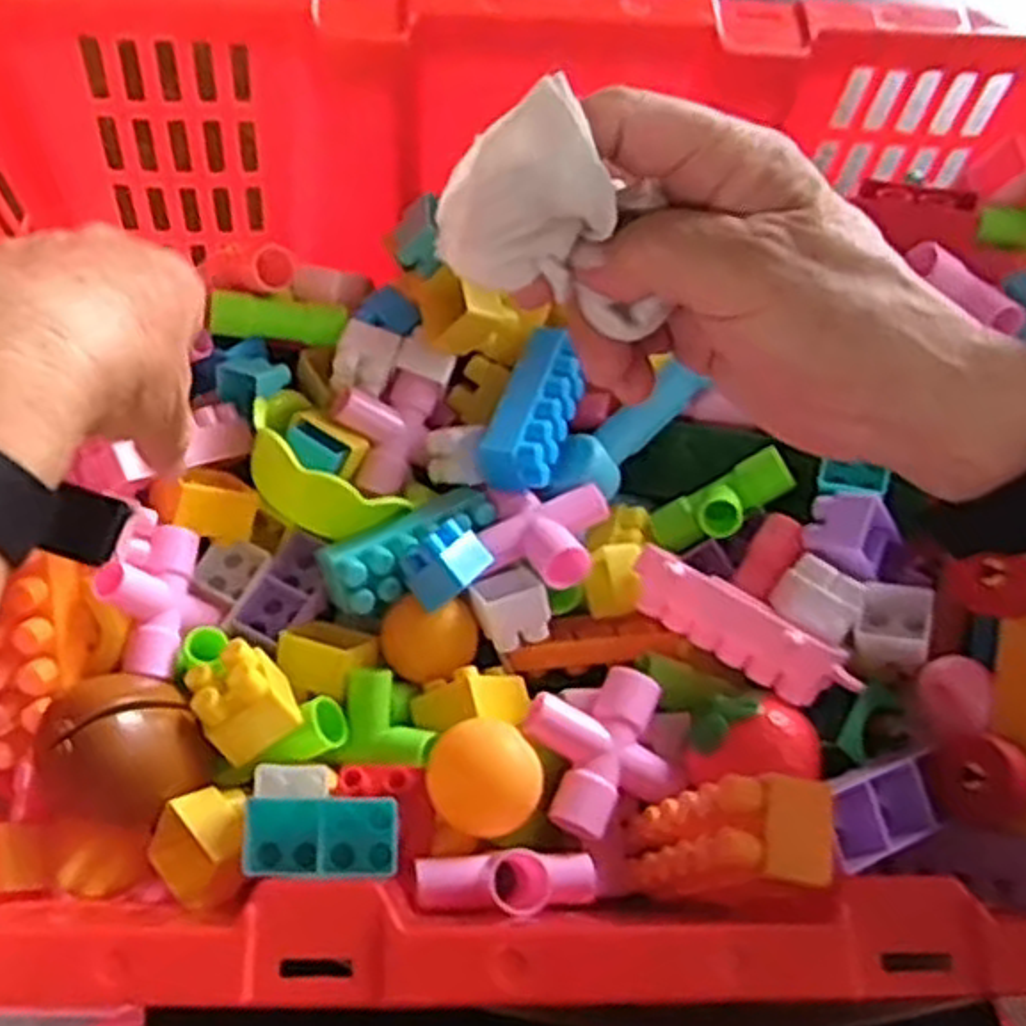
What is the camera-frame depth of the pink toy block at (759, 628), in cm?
37.4
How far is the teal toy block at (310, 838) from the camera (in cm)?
34.3
